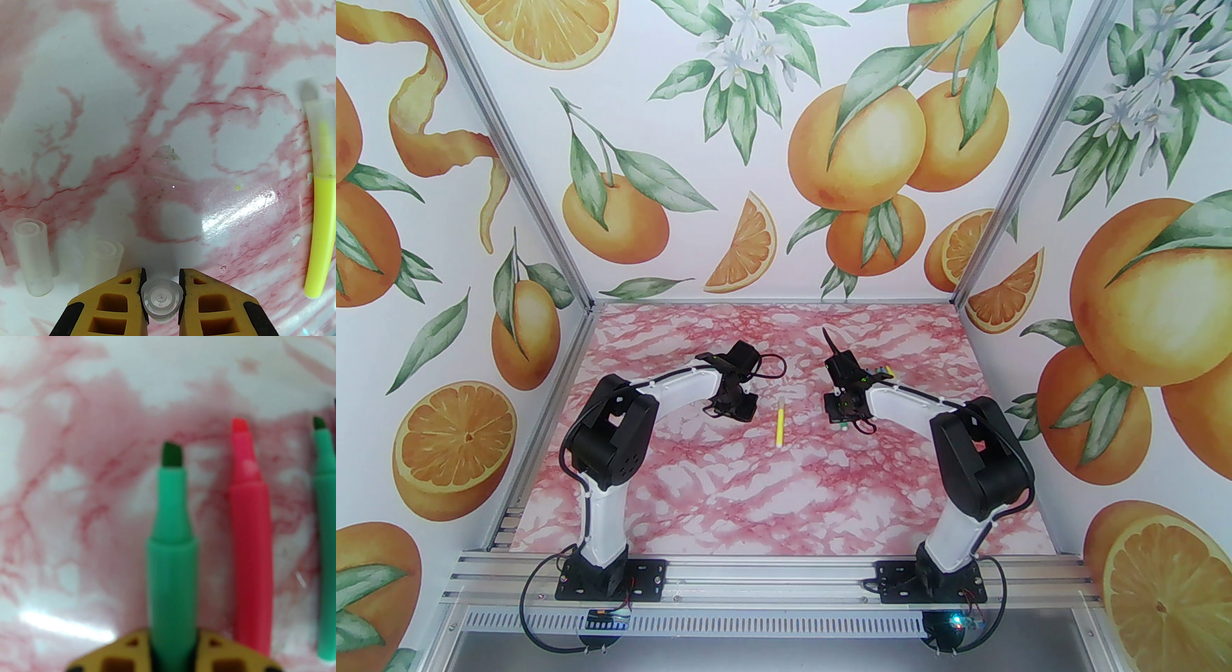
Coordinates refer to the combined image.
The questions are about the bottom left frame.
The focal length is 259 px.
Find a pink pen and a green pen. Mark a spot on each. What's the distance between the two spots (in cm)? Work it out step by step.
Pink pen: at (250, 540), depth ≈ 9.0 cm
Green pen: at (173, 548), depth ≈ 6.6 cm
Gap across the image ≈ 2.8 cm
Depth gap = 9.0 − 6.6 = 2.4 cm
Straight-line distance = √(gap across the image² + depth gap²) = √(2.8² + 2.4²) = 3.7 cm
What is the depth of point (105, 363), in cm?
9.4
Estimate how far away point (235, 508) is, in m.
0.09
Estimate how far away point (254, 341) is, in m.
0.10
